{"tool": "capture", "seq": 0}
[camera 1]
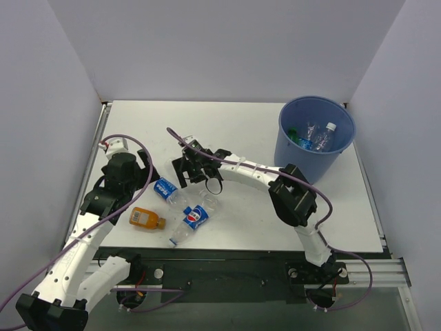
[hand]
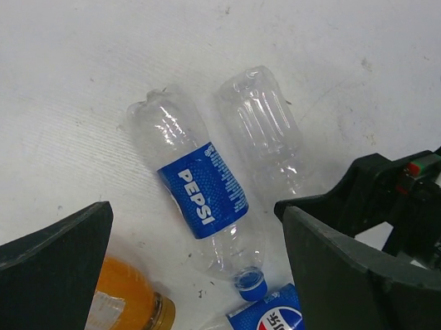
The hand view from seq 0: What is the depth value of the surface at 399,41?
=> about 17.8 inches
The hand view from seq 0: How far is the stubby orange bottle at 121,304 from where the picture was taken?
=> about 10.1 inches
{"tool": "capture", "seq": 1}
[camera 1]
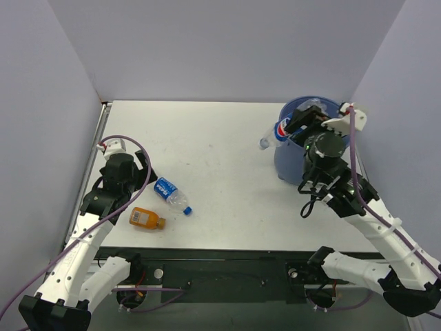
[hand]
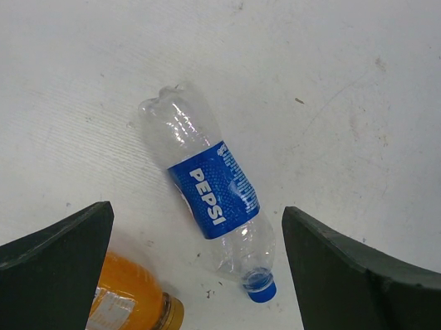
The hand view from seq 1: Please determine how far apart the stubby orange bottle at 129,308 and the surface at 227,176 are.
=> about 5.3 inches
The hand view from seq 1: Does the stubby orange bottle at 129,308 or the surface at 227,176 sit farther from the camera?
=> the surface at 227,176
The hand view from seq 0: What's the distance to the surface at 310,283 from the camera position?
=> about 4.5 inches
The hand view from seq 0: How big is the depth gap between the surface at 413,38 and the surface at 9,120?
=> about 6.3 inches
